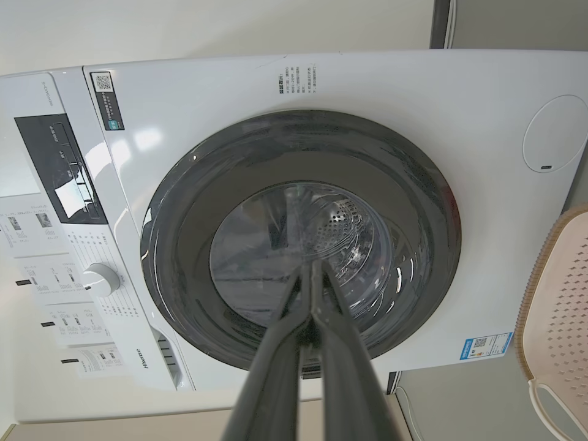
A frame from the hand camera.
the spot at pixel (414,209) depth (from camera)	18.2 in.
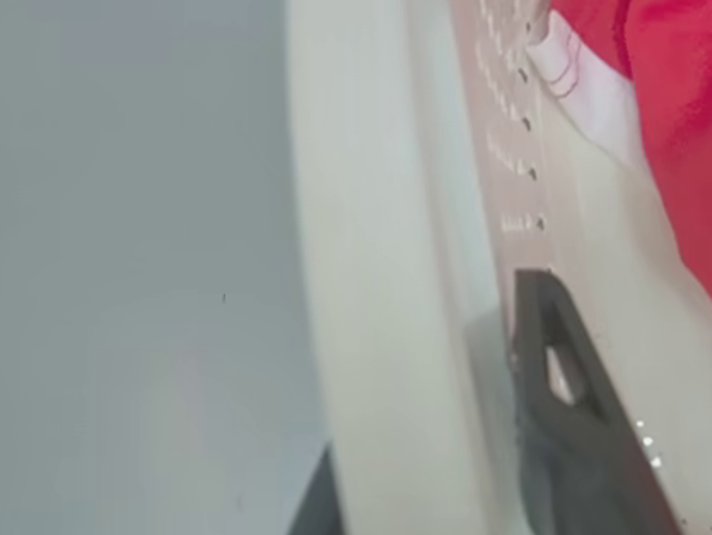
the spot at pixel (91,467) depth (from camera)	8.2 in.
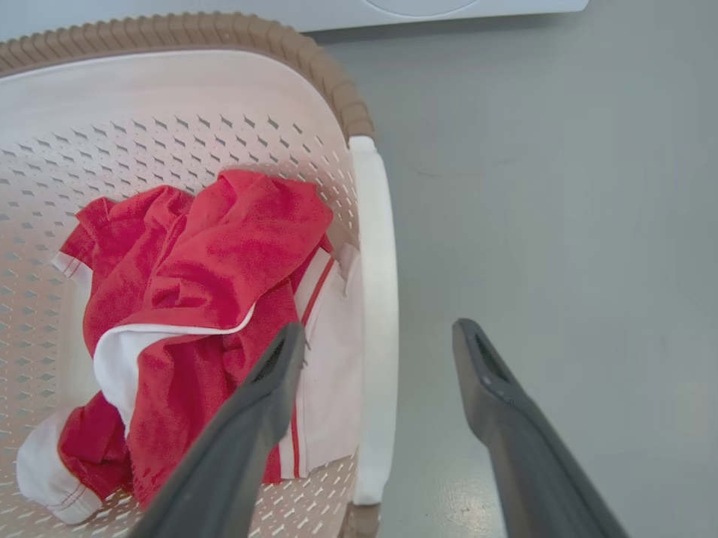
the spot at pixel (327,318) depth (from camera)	9.2 in.
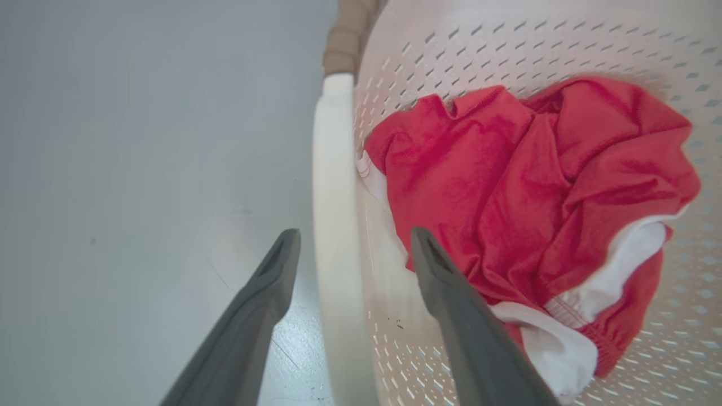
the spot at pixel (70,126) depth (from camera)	7.7 in.
